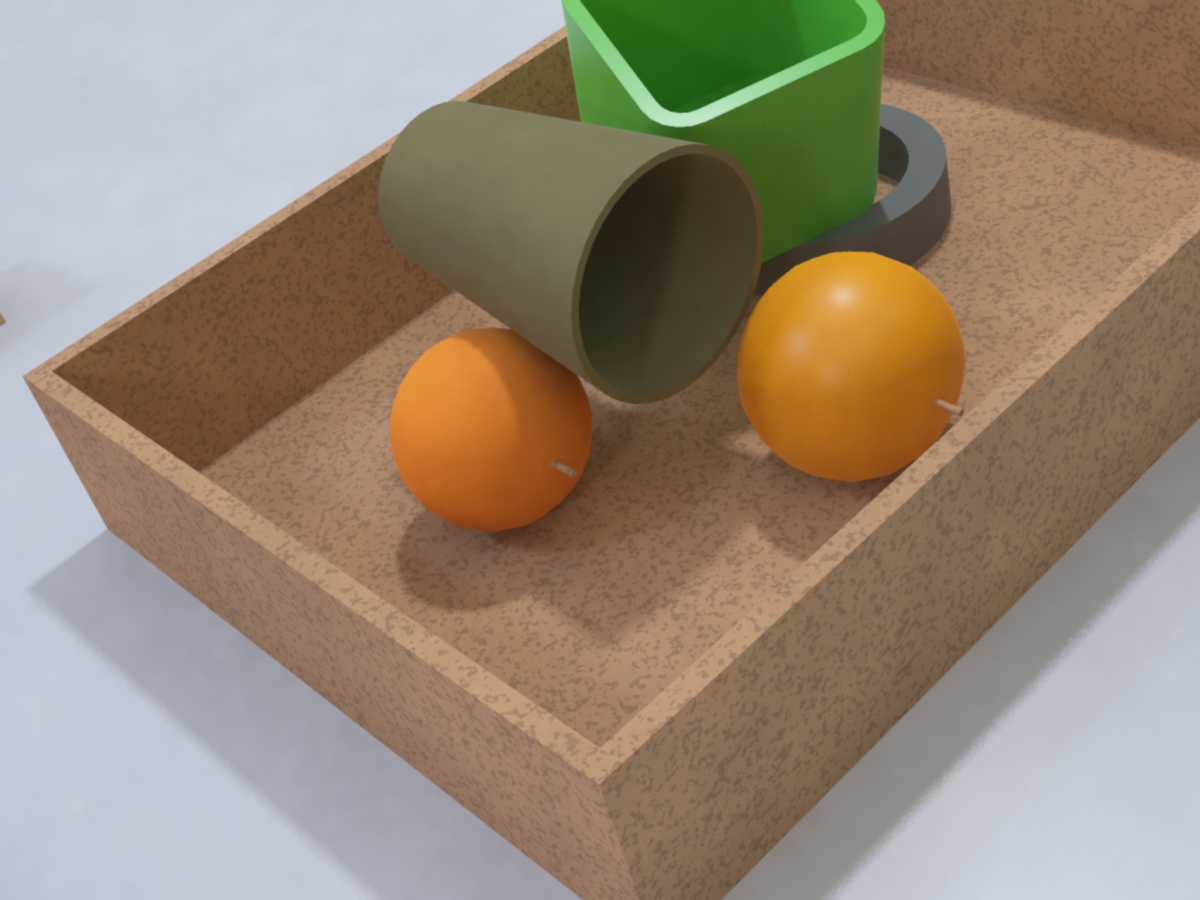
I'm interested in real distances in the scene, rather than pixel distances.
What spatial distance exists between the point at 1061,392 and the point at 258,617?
10.29 inches

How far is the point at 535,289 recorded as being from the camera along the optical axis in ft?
1.708

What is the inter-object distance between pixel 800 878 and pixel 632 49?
32.4cm

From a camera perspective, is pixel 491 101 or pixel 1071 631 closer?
pixel 1071 631

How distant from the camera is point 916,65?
29.86 inches

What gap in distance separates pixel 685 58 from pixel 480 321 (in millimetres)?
132

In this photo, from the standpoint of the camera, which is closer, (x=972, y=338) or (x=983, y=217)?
(x=972, y=338)

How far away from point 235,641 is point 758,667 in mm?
223

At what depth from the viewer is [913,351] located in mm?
525

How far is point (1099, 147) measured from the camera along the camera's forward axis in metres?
0.687

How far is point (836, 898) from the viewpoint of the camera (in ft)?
1.491

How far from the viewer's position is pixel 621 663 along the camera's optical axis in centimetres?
53.2

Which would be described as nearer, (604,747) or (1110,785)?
(604,747)

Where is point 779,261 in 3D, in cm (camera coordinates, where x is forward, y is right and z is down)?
(64.6, 6.8, -7.1)

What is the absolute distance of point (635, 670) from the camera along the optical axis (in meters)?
0.528

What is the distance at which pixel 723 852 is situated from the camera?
45.4 cm

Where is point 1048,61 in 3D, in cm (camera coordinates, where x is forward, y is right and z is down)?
(70.1, 18.4, -16.0)
